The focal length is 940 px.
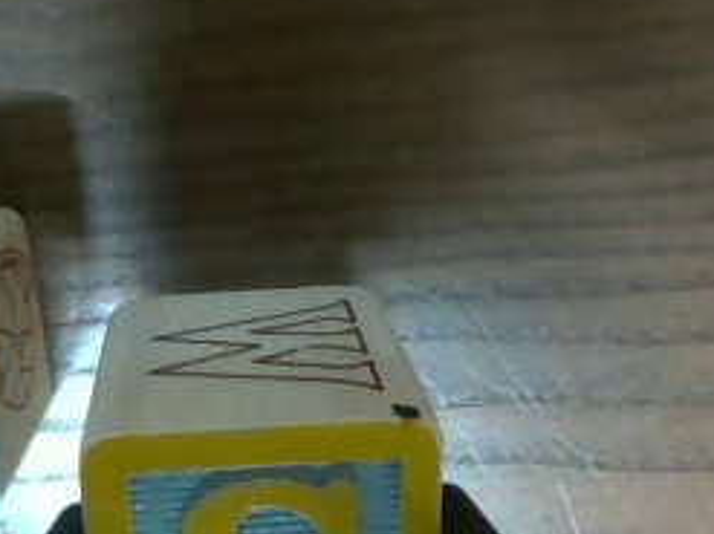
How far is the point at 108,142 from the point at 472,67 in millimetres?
48

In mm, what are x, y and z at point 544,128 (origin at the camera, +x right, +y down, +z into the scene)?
(24, -18, 126)

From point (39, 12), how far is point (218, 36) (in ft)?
0.076

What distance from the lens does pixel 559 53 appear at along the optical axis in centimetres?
12.4

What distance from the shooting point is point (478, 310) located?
0.132 meters

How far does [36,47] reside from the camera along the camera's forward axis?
116 millimetres

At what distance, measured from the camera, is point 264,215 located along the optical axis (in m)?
0.125

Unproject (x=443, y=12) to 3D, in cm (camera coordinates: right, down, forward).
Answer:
(1.1, -3.2, 12.1)

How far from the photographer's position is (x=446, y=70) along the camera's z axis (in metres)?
0.123

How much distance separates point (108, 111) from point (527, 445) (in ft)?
0.246

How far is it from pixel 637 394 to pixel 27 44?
9.6cm

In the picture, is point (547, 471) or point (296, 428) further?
point (547, 471)

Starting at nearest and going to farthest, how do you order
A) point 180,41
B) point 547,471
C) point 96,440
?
point 96,440
point 180,41
point 547,471

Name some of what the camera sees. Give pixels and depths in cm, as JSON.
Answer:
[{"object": "dark-brown woodgrain tabletop", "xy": [631, 73], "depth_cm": 12.5}]

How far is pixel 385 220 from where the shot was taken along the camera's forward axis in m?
0.127

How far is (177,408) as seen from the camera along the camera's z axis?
0.270ft

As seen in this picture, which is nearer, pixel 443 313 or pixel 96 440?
pixel 96 440

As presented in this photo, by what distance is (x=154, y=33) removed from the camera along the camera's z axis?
11.8 cm
